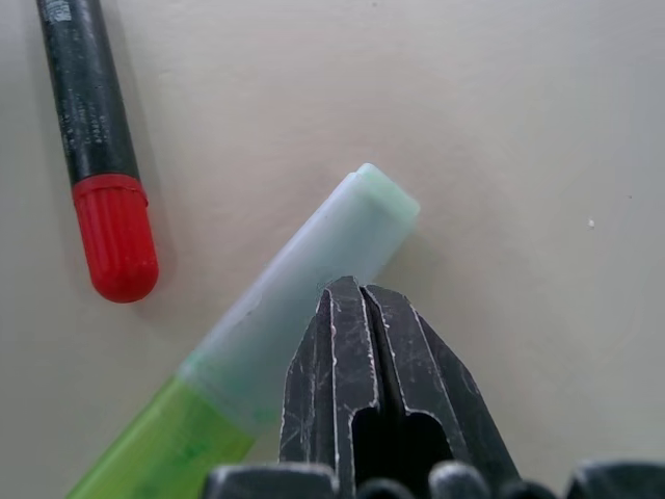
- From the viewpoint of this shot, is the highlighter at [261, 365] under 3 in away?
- no
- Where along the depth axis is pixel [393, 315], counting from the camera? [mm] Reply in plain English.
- The distance from the camera to pixel [393, 315] is 74 mm.
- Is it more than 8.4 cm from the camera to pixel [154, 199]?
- yes
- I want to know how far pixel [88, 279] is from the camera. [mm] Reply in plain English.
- The distance between the lens and pixel [88, 279] is 120 mm.
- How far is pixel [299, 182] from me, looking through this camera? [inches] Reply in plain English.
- In this image, the depth of pixel [299, 182] is roughly 5.3 in.
